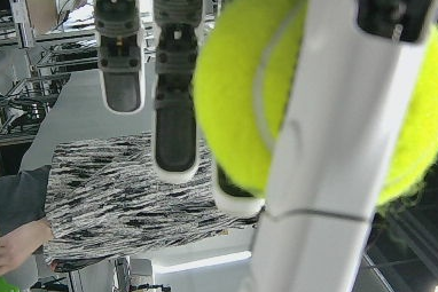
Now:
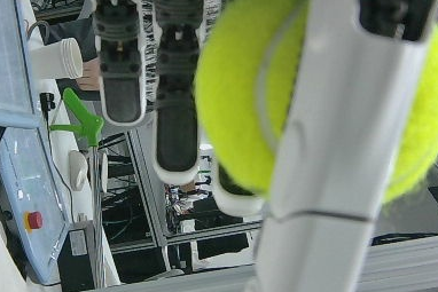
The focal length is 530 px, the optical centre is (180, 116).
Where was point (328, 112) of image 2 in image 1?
moved
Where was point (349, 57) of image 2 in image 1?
moved
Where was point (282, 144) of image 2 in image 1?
moved
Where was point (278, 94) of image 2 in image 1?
moved
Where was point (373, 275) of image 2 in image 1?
out of view
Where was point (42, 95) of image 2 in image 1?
out of view
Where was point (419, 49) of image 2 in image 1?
on the gripper
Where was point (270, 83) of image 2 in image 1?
moved
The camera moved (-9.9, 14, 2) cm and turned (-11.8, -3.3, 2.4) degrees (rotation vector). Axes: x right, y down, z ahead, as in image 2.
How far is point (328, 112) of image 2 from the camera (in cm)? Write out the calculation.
In image 1: it moved, so can't triangulate
Depth by eye ≈ 7.7 cm
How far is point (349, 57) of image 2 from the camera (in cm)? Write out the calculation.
In image 1: it moved, so can't triangulate
Depth by eye ≈ 7.4 cm
